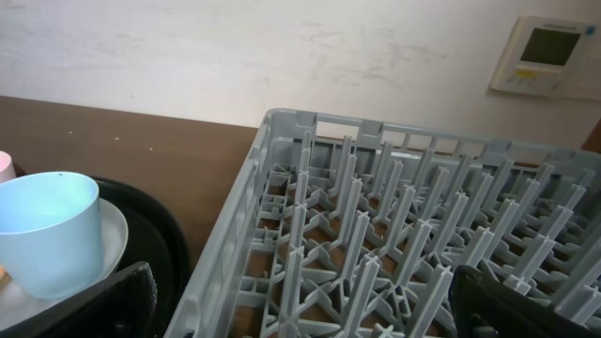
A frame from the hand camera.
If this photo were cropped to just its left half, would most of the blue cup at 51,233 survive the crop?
yes

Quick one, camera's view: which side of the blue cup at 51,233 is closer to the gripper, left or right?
right

